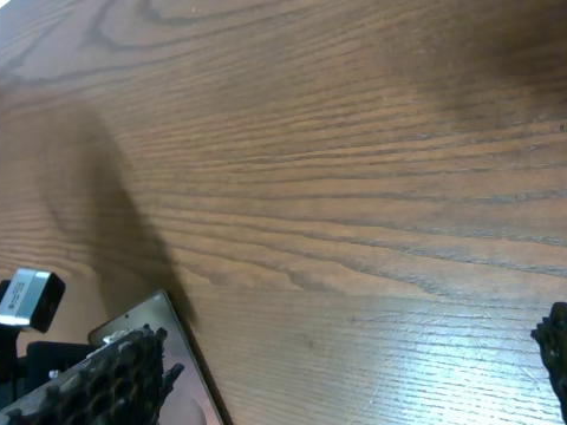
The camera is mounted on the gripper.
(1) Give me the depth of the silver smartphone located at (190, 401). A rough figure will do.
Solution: 309mm.
